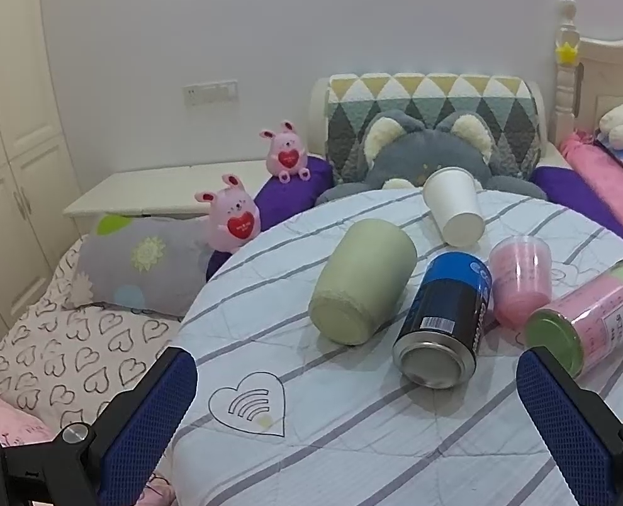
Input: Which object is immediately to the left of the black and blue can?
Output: A pale green cylindrical object is immediately to the left of the can.
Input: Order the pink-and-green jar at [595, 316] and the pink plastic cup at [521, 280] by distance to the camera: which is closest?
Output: the pink-and-green jar
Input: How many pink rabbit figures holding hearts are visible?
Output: Two
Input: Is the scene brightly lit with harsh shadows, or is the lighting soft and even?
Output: Soft and even lighting
